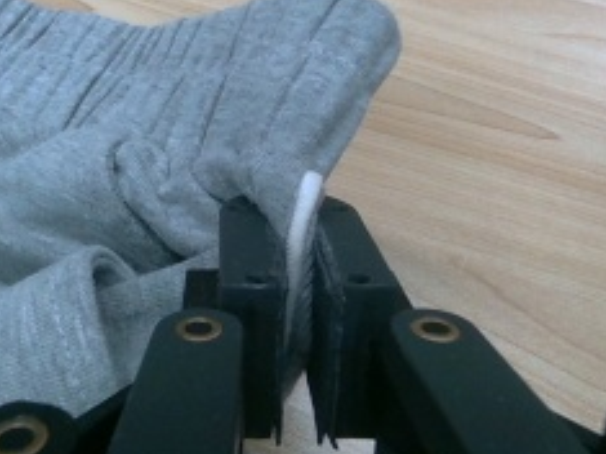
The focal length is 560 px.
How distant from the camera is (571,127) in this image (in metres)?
0.204

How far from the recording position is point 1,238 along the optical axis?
14.2 cm

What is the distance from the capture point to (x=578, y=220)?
0.620ft

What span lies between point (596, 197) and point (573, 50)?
0.205 ft

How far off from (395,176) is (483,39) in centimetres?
7.2

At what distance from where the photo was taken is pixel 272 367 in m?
0.079

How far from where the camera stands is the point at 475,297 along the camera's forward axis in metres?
0.174

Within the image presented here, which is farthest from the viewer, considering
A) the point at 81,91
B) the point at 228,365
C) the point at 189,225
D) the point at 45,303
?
the point at 81,91

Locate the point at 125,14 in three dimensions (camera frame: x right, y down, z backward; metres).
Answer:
(-0.069, -0.082, -0.207)

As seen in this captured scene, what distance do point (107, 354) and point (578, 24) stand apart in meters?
0.215

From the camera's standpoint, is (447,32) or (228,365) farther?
(447,32)

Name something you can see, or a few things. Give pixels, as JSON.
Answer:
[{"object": "waistband hem", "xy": [305, 210]}]

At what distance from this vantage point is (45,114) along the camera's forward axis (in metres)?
0.173

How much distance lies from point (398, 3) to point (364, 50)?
0.399 ft

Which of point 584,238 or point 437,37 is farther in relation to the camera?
point 437,37

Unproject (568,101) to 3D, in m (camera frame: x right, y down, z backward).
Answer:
(0.093, -0.045, -0.209)

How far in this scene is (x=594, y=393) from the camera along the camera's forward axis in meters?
0.166

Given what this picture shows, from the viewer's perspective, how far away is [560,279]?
0.180 m
